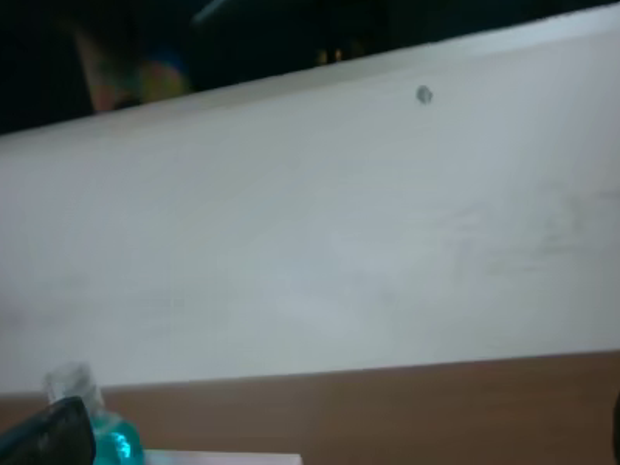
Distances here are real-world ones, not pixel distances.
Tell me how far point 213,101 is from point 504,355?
18.95 inches

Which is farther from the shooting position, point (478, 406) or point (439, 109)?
point (439, 109)

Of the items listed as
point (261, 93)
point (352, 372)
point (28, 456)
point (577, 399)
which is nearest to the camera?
point (28, 456)

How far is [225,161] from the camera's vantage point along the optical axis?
0.645m

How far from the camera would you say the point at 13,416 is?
731mm

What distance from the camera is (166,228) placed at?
684mm

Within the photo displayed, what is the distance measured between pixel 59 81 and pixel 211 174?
0.270m

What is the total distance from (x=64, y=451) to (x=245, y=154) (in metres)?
0.569

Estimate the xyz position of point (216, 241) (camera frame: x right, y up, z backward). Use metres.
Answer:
(-0.123, -0.011, -0.671)

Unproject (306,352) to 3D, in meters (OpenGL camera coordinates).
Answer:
(-0.004, -0.161, -0.675)

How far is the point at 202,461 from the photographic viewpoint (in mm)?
379

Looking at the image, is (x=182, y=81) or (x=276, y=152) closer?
(x=276, y=152)

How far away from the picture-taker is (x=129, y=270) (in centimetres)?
71.1

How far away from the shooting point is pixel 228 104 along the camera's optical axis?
24.79 inches

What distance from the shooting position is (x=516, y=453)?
17.36 inches

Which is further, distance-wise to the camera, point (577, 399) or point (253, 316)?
point (253, 316)

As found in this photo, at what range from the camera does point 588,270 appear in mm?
566

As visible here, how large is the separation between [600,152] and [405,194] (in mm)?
219

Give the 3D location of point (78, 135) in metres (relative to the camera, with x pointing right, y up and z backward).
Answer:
(-0.309, 0.130, -0.687)

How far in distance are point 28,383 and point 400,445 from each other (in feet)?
2.013

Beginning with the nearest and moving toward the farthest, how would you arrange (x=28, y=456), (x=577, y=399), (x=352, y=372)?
(x=28, y=456)
(x=577, y=399)
(x=352, y=372)

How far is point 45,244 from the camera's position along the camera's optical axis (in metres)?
0.735

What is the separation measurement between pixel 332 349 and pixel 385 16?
42.2cm
